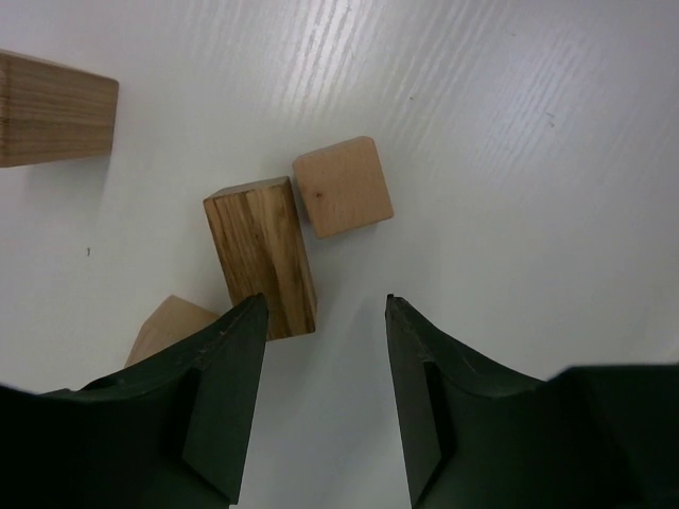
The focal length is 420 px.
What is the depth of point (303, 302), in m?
0.16
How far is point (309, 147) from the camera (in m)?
0.17
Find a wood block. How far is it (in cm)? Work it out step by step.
Location: (341, 177)
Edge pixels: (331, 147), (355, 227)
Size in pixels = sqrt((355 - 331)^2 + (227 - 147)^2) = 84 px
Actual size ≈ 2.9 cm
Distance = focal length * actual size / size in pixels = 420 * 2.9 / 84 = 14.5 cm
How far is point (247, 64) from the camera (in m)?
0.16
